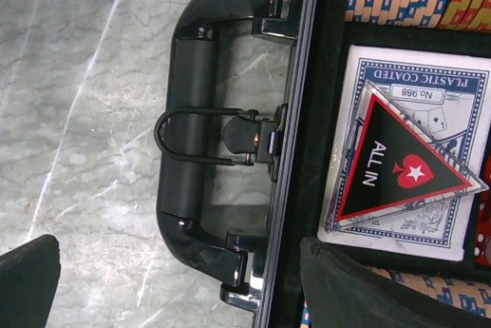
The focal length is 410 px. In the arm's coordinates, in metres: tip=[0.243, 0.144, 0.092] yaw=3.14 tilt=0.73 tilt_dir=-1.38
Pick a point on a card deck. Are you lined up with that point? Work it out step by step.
Card deck: pixel (410, 148)
Where the gripper would land, going straight down: (205, 209)
Gap right in the picture: about 0.092 m
Gap up in the picture: about 0.033 m
Picture right, in the arm's axes = (cos(yaw), sin(yaw)) = (cos(3.14), sin(3.14)) = (-1.000, 0.002)
Picture up, in the arm's axes = (-sin(yaw), cos(yaw)) = (-0.002, -1.000)
Move = gap right * picture right + gap up * picture up = 0.092 * (-1.000, 0.002) + 0.033 * (-0.002, -1.000) = (-0.092, -0.033) m
Goal = tip + move = (0.243, 0.144) + (-0.092, -0.033) = (0.151, 0.111) m
Distance to move = sqrt((-0.092)^2 + (-0.033)^2) = 0.098 m
Lined up (within 0.02 m)? 0.098 >= 0.02, so no
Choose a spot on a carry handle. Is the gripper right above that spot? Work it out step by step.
Carry handle: pixel (189, 187)
Where the gripper would land, going straight down: (205, 209)
Gap right in the picture: about -0.008 m
Gap up in the picture: about 0.012 m
Picture right, in the arm's axes = (cos(yaw), sin(yaw)) = (cos(3.14), sin(3.14)) = (-1.000, 0.002)
Picture up, in the arm's axes = (-sin(yaw), cos(yaw)) = (-0.002, -1.000)
Move = gap right * picture right + gap up * picture up = -0.008 * (-1.000, 0.002) + 0.012 * (-0.002, -1.000) = (0.008, -0.012) m
Goal = tip + move = (0.243, 0.144) + (0.008, -0.012) = (0.251, 0.132) m
Distance to move = sqrt(0.008^2 + (-0.012)^2) = 0.014 m
Lined up (within 0.02 m)? 0.014 < 0.02, so yes
